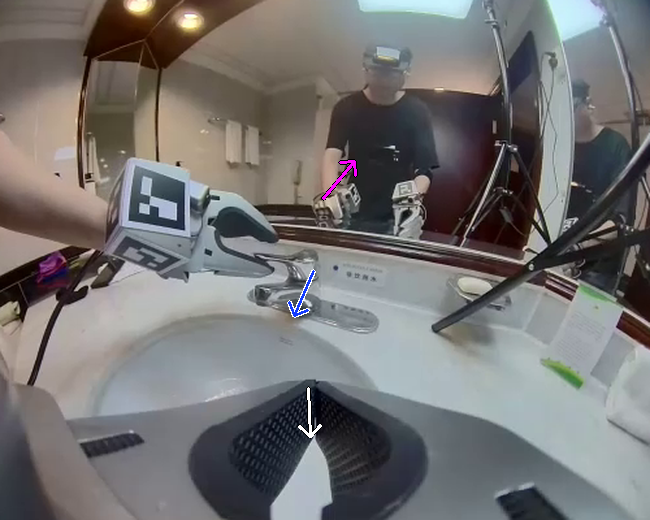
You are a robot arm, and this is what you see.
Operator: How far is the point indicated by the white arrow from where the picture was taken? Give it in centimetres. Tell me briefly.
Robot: Maybe 8.6 cm.
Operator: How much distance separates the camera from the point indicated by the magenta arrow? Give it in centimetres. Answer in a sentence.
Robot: The camera is 94.4 cm from the point indicated by the magenta arrow.
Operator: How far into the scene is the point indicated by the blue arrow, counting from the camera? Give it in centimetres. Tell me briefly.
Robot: Estimated at 34.2 cm.
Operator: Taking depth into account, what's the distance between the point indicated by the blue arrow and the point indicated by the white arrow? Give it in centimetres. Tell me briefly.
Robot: Close to 26.0 cm.
